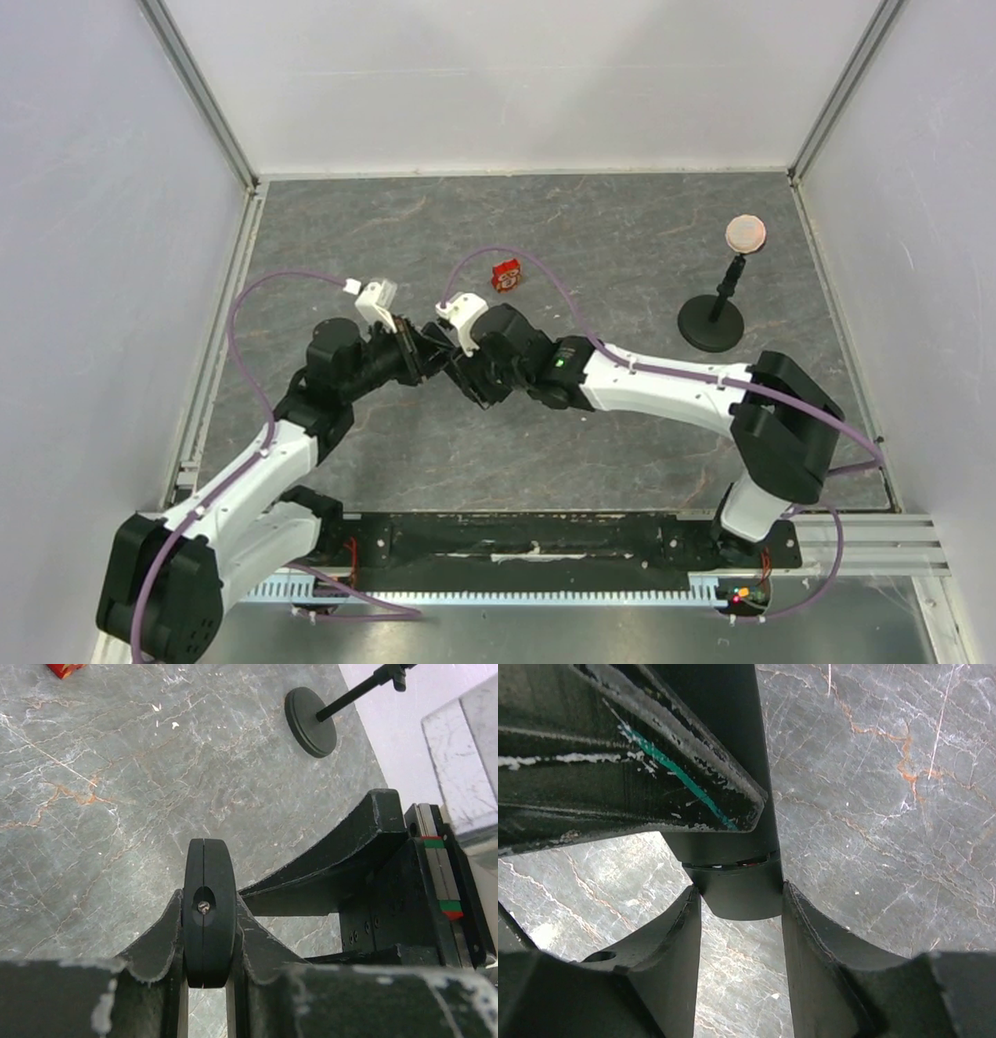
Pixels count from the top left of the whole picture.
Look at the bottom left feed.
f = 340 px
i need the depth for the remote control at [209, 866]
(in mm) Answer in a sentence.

It's 87 millimeters away.

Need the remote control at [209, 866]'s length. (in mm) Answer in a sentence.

I'd say 39 millimeters.

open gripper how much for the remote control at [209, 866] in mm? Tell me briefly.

The remote control at [209, 866]: about 13 millimeters.

